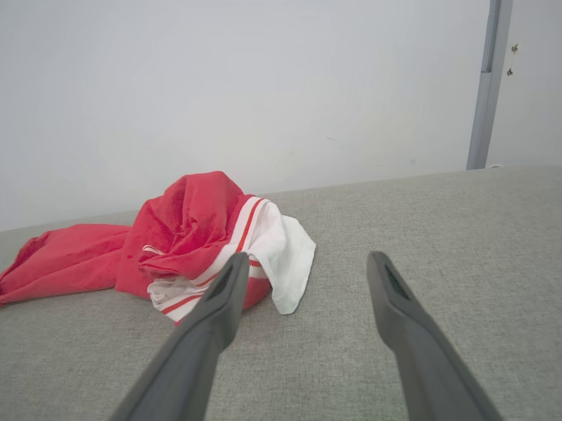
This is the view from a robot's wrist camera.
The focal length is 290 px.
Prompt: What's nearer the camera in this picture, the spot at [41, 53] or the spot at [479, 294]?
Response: Should be the spot at [479, 294].

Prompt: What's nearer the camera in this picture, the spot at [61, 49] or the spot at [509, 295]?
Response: Should be the spot at [509, 295].

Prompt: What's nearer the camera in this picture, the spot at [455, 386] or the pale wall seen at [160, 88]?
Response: Should be the spot at [455, 386].

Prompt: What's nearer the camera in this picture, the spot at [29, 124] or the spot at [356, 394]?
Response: Should be the spot at [356, 394].

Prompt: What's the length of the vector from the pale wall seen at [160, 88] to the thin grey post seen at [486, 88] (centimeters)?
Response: Just about 55.0 centimeters.

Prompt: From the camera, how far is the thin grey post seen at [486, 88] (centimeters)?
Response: Somewhere near 47.1 centimeters.

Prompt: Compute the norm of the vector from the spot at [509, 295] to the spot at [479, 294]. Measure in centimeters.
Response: Roughly 2.0 centimeters in a straight line.

